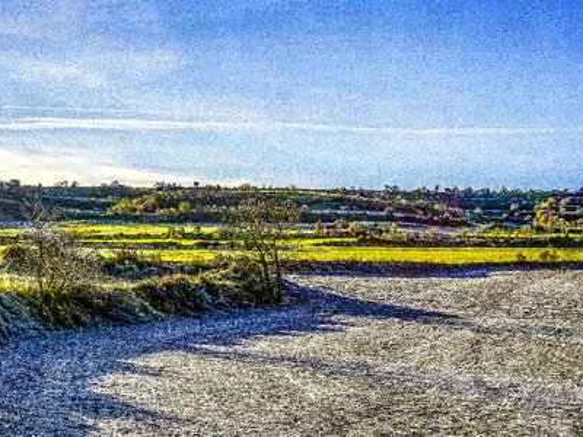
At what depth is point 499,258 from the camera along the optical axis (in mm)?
66739

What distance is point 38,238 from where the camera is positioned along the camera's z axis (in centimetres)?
2576

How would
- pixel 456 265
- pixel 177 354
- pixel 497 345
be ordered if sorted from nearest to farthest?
pixel 177 354
pixel 497 345
pixel 456 265

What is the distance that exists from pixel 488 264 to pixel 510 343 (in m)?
38.3

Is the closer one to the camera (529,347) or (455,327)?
(529,347)

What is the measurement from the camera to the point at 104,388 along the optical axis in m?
16.6

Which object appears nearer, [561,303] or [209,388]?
[209,388]

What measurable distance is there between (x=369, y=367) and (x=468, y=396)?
142 inches

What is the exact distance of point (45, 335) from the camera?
2308cm

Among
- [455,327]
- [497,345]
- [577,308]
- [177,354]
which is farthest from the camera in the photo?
[577,308]

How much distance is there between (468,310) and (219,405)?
72.5ft

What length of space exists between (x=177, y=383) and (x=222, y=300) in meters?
14.8

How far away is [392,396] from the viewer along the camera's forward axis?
1682 centimetres

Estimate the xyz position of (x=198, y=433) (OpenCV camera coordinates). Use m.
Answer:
(-1.72, 3.98, 13.52)

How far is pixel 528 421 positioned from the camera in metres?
15.1

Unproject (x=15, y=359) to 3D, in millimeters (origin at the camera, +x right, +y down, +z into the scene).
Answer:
(-7393, 3768, 19302)

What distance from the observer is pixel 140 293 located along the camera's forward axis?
29083mm

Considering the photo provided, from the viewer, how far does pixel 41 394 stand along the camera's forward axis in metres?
15.8

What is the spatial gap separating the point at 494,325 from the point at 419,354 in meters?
9.19

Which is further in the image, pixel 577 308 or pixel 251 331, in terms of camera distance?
pixel 577 308

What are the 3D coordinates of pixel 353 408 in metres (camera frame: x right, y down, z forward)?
(1.31, 4.04, 15.64)

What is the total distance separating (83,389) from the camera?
16.4 meters

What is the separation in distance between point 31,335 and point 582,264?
179 feet
